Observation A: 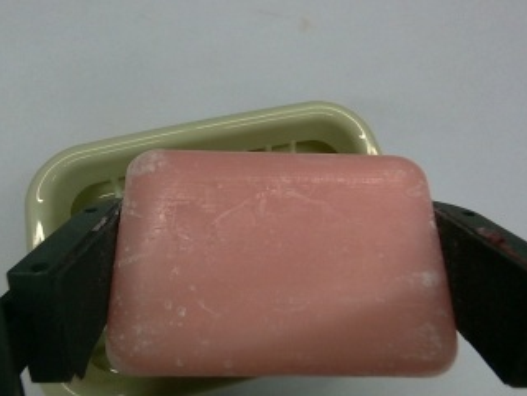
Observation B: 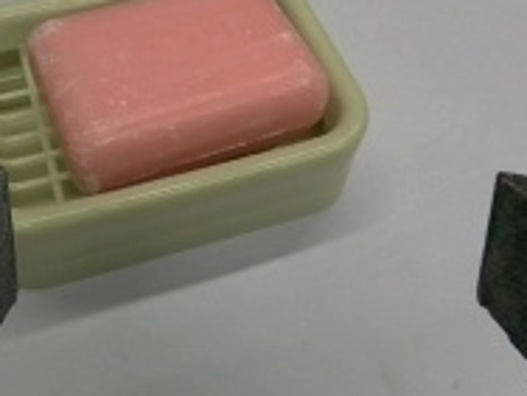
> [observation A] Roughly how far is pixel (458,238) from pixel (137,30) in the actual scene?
~0.174 metres.
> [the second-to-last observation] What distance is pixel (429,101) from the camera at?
~0.186 metres.
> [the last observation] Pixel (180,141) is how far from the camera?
~0.163 metres.
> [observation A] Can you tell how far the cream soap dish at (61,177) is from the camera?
~0.114 metres.
